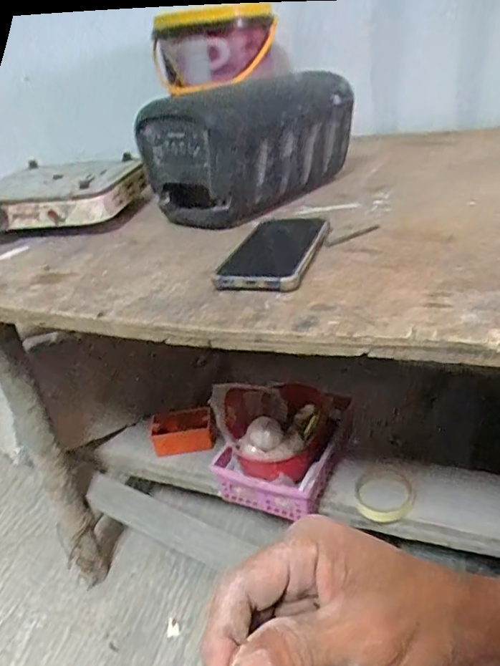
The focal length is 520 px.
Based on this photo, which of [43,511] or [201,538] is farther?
[43,511]

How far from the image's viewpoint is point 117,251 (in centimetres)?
59.4

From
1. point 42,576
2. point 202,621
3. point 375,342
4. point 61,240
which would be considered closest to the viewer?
point 375,342

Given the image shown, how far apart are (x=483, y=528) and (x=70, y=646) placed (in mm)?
660

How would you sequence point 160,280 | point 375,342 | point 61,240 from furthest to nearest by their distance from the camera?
point 61,240 > point 160,280 > point 375,342

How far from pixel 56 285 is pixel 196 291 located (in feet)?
0.51

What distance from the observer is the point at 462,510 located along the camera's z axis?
720mm

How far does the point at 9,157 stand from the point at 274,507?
1.01 metres

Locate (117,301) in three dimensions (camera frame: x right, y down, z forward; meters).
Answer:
(-0.121, -0.028, 0.473)

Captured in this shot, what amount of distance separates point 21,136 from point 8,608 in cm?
96.7

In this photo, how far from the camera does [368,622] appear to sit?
19.0 centimetres

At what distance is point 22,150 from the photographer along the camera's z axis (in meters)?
1.20

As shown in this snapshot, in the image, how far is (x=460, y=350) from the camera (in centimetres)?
34.6

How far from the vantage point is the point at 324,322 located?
393 mm

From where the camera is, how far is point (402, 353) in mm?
363

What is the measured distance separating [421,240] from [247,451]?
15.57 inches

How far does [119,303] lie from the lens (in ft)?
1.53

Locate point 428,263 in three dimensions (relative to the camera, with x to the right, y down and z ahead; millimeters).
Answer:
(157, -61, 458)

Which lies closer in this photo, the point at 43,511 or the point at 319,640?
the point at 319,640

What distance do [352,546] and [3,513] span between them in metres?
1.06

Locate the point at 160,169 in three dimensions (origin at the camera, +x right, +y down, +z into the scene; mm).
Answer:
(-108, -197, 623)

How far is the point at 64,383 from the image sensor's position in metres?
0.88

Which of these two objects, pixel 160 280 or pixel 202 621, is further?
pixel 202 621
